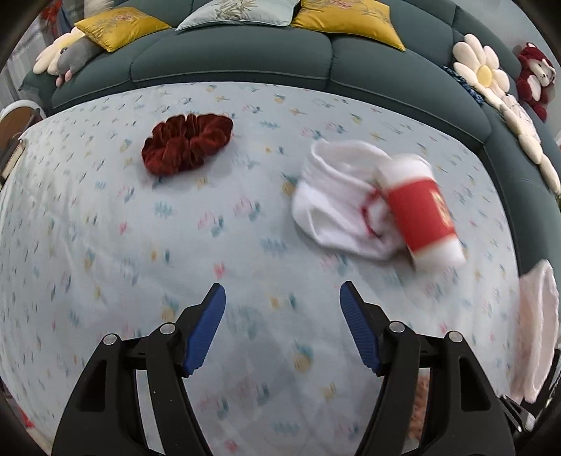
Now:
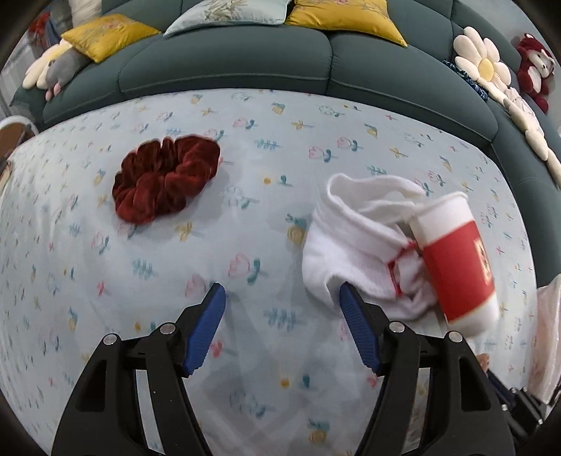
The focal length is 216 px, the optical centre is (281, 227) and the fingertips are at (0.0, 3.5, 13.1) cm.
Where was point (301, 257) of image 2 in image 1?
[292, 202]
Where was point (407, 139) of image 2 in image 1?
[388, 127]
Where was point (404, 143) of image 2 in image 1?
[384, 130]
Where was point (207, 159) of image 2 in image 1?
[223, 130]
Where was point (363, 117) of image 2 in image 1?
[350, 109]
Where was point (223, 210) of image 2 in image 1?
[233, 169]
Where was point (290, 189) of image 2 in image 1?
[286, 157]
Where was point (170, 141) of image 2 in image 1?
[194, 116]
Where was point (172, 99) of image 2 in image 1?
[189, 88]
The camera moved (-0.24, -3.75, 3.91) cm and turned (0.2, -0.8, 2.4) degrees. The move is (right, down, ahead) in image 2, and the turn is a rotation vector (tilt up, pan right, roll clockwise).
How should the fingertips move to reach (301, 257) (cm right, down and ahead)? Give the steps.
Match in image 1: (292, 202)
Lens distortion: small
With the camera's turn undone = (292, 202) rotated by (-0.2, 0.8, -2.4) degrees = (294, 202)
Parallax in y = 202 - 257 = -55 px
Pixels from centre = 202 - 227 = -25 px
Depth = (focal length * move down - pixels from centre * move ahead) / parallax = (216 * (-3.75) - (-25) * 3.91) / (-55) = (-810 - (-97.75)) / (-55) = -712.25 / (-55) = 12.9 cm
Right of the camera = (x - centre x) * depth / focal length = (301 - 281) * 12.9 / 216 = 1.2 cm
Down from the camera = (y - centre y) * depth / focal length = (257 - 227) * 12.9 / 216 = 1.8 cm
Offset = (right, down, depth) - fingertips = (1.2, 1.8, 12.9) - (0.0, 3.5, 13.1) = (1.2, -1.7, -0.2) cm
Would the fingertips close on that exact spot? maybe
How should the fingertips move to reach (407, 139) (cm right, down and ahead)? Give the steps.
Match in image 1: (388, 127)
Lens distortion: too large to triangulate
Depth by eye ~ 19.2 cm
Right of the camera ~ 13.7 cm
Down from the camera ~ -9.6 cm
Offset = (right, down, depth) - fingertips = (13.7, -9.6, 19.2) - (0.0, 3.5, 13.1) = (13.7, -13.1, 6.1) cm
Would the fingertips close on that exact spot? no
